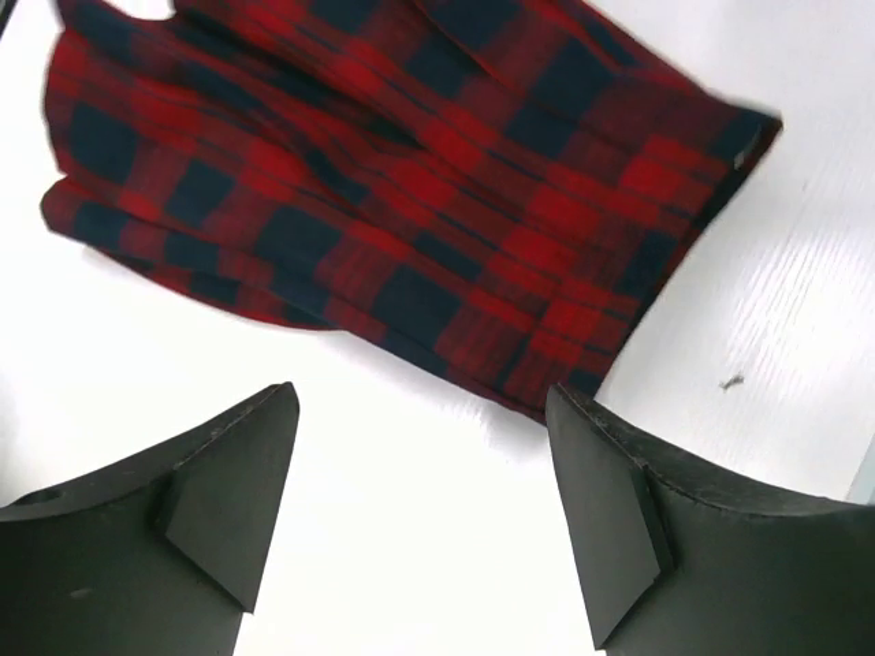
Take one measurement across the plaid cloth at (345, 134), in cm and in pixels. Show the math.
Real size ≈ 38.4 cm
Endpoints: (61, 34), (683, 254)
Size in pixels = √((683 − 61)² + (254 − 34)²) = 660 px
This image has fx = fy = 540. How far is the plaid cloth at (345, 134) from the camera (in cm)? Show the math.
Depth = focal length × real size ÷ size in pixels = 540 × 38.4 ÷ 660 = 31.4 cm
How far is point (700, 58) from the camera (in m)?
0.307
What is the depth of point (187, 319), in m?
0.376
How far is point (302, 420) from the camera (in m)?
0.347
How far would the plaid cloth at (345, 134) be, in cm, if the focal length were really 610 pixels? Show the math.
Depth = focal length × real size ÷ size in pixels = 610 × 38.4 ÷ 660 = 35.5 cm
